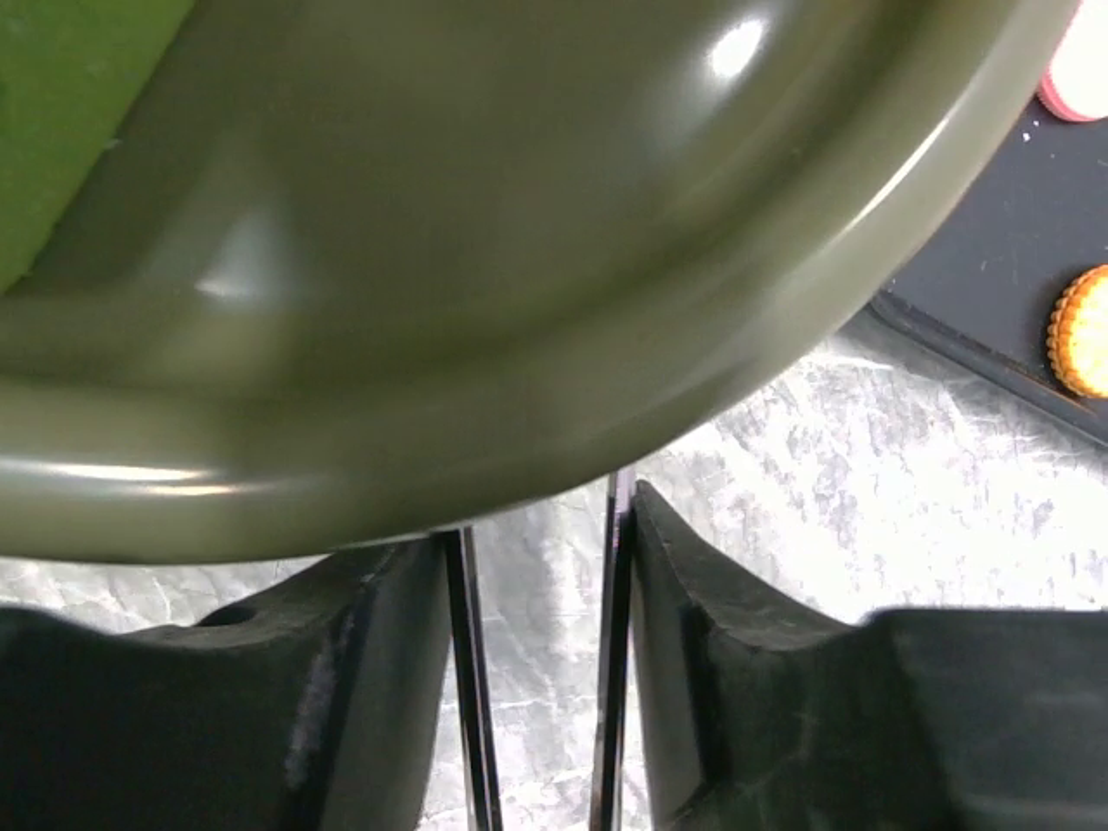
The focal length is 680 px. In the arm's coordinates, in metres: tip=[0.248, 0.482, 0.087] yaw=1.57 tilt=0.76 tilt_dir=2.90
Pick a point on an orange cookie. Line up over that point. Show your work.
Orange cookie: pixel (1079, 321)
Going straight down, the gripper lands at: (507, 443)
Gap right in the image ≈ 0.200 m
Gap up in the image ≈ 0.038 m
Image right, in the arm's axes = (cos(yaw), sin(yaw)) = (cos(1.57), sin(1.57)) = (0.001, 1.000)
Image up, in the arm's axes = (-sin(yaw), cos(yaw)) = (-1.000, 0.001)
Move = gap right × image right + gap up × image up = 0.200 × (0.001, 1.000) + 0.038 × (-1.000, 0.001) = (-0.038, 0.200) m
Goal = tip + move = (0.248, 0.482) + (-0.038, 0.200) = (0.210, 0.682) m
Length of the move = √((-0.038)² + 0.200²) = 0.204 m
Lined up before the move (within 0.02 m)? 0.204 ≥ 0.02, so no
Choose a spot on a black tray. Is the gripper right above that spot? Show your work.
Black tray: pixel (979, 289)
Going straight down, the gripper lands at: (507, 443)
Gap right in the image ≈ 0.166 m
Gap up in the image ≈ 0.049 m
Image right, in the arm's axes = (cos(yaw), sin(yaw)) = (cos(1.57), sin(1.57)) = (0.001, 1.000)
Image up, in the arm's axes = (-sin(yaw), cos(yaw)) = (-1.000, 0.001)
Move = gap right × image right + gap up × image up = 0.166 × (0.001, 1.000) + 0.049 × (-1.000, 0.001) = (-0.049, 0.166) m
Goal = tip + move = (0.248, 0.482) + (-0.049, 0.166) = (0.199, 0.648) m
Length of the move = √((-0.049)² + 0.166²) = 0.173 m
Lined up (within 0.02 m)? 0.173 ≥ 0.02, so no
